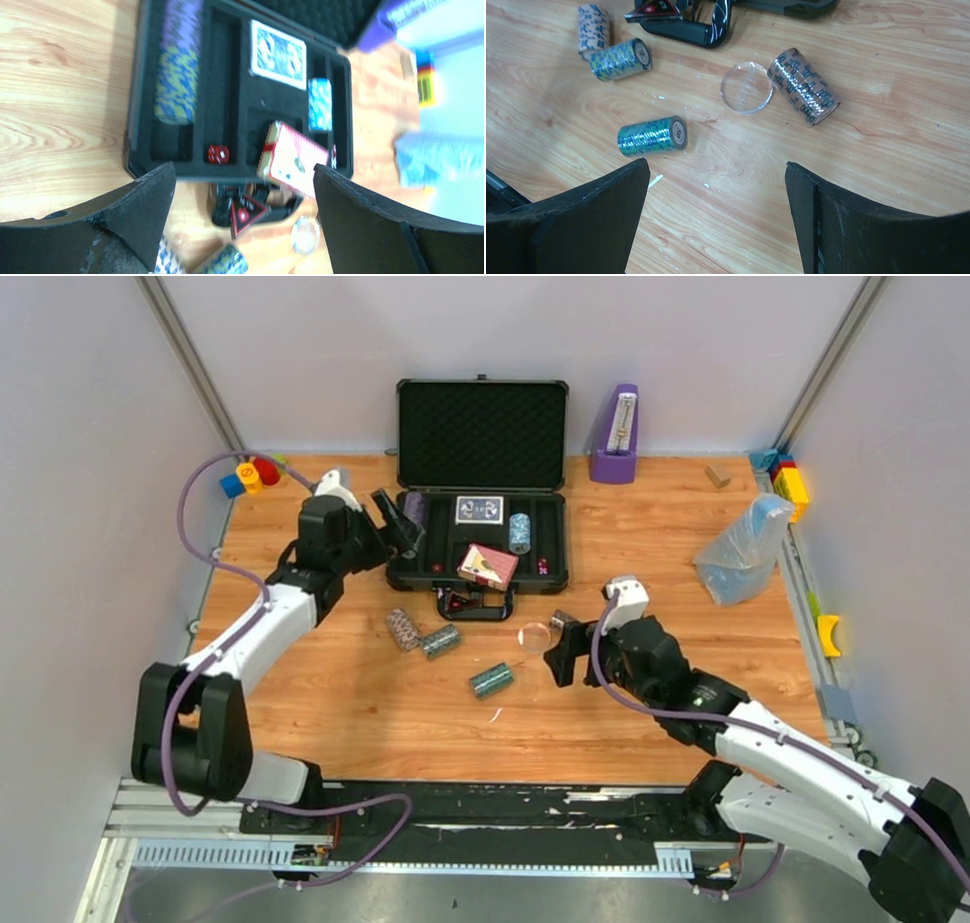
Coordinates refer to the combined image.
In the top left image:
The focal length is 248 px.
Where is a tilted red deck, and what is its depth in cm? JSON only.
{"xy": [294, 160], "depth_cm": 29.2}
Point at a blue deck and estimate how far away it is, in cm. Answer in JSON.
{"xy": [278, 54], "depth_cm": 31.4}
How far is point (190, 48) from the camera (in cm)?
23.4
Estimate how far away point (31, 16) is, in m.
0.222
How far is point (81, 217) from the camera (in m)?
0.069
